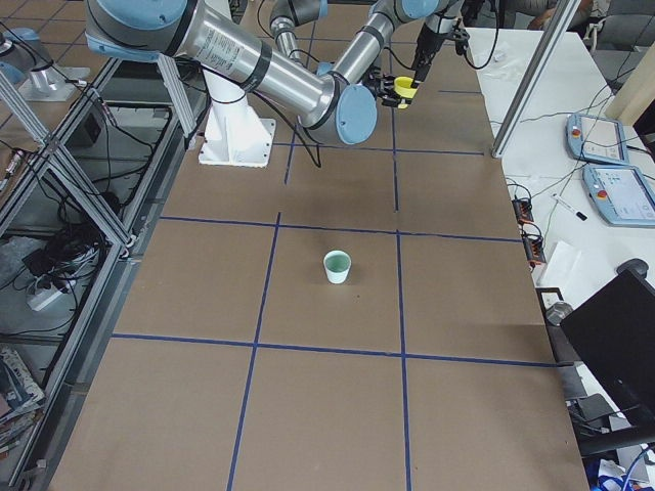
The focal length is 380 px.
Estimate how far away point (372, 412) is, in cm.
92.9
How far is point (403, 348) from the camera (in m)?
1.023
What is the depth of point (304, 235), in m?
1.227
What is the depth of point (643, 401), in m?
0.815
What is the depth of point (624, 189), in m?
1.468
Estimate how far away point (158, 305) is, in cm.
109.1
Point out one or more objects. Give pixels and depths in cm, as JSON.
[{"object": "black computer monitor", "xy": [612, 335], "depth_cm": 82.9}, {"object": "aluminium frame post", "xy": [562, 19], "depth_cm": 101.9}]
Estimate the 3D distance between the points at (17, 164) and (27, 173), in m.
0.044
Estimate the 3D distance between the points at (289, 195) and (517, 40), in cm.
177.0
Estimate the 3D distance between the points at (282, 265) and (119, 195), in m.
1.610
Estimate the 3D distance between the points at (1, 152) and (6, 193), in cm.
21.6
